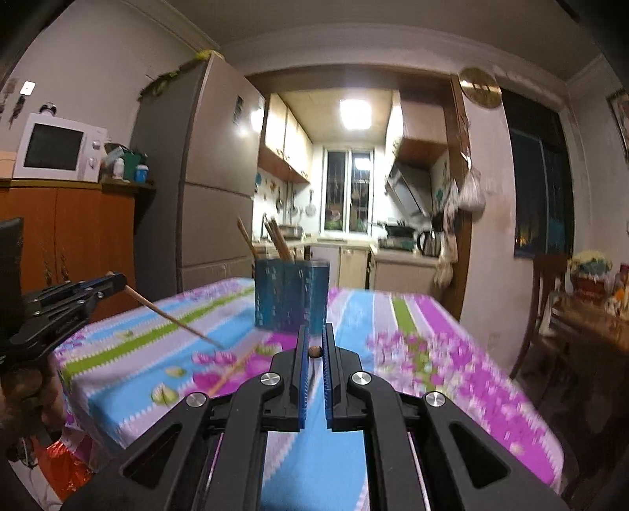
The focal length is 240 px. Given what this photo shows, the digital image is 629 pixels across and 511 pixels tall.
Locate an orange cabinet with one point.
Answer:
[67, 232]

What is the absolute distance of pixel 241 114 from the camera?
3.522ft

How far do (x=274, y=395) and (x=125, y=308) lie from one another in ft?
3.669

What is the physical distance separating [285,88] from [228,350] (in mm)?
1932

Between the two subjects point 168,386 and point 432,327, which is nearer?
point 168,386

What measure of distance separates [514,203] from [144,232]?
2.118 m

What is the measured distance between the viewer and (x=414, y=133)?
1458 millimetres

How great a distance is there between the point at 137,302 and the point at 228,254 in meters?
0.533

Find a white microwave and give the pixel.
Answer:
(59,147)

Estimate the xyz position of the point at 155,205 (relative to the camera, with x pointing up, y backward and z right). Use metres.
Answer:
(0.284, -0.908, -0.716)

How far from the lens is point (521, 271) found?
3.795 ft

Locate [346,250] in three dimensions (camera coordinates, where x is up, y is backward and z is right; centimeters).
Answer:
(21.6, -310.7, 43.0)

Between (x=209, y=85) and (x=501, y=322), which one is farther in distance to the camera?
(x=501, y=322)

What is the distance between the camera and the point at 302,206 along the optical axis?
3.591 metres

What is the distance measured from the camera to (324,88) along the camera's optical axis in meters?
1.506

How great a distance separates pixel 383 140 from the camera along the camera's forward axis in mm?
3092

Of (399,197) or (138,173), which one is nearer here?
(138,173)

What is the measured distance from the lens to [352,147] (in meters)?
3.382

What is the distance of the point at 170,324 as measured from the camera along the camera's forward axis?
1.418ft
